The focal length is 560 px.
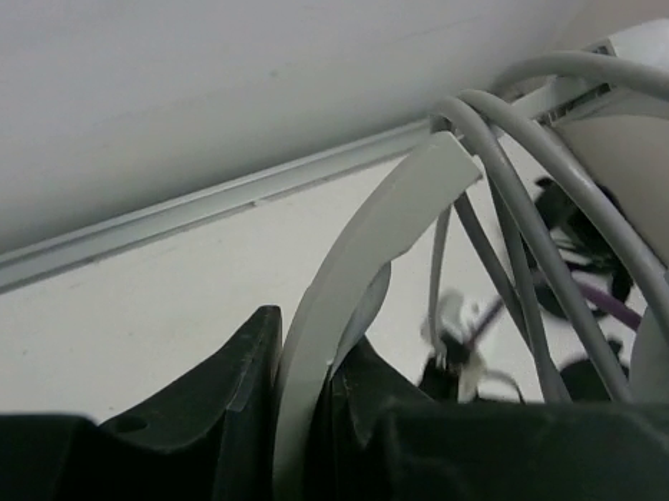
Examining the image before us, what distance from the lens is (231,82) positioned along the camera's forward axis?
619 millimetres

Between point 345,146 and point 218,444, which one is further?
point 345,146

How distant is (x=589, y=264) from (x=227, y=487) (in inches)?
30.90

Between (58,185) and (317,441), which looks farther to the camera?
(58,185)

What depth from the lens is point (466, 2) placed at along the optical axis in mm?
710

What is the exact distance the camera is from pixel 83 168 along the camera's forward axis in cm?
60.9

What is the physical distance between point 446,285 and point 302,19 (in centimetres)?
35.9

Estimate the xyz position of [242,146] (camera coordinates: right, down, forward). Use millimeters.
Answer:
(-118, -133, 719)

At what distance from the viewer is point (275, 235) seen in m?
0.701

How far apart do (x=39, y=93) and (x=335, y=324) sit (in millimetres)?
517

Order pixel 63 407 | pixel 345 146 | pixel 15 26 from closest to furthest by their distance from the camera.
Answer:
pixel 15 26 → pixel 63 407 → pixel 345 146

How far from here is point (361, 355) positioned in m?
0.105

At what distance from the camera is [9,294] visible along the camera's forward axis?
599 mm

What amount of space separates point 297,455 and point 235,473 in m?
0.026

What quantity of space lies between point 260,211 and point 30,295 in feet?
0.921

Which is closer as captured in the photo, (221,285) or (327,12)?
(327,12)

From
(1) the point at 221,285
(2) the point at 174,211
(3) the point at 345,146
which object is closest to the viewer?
(1) the point at 221,285

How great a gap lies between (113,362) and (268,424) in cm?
52.9

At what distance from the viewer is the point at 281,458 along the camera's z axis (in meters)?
0.099

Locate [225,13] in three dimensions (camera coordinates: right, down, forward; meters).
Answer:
(-0.106, -0.230, 0.542)

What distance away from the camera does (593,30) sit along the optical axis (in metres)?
0.839

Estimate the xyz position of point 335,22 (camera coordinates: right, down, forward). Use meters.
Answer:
(0.001, -0.254, 0.624)

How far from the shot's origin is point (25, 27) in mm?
452
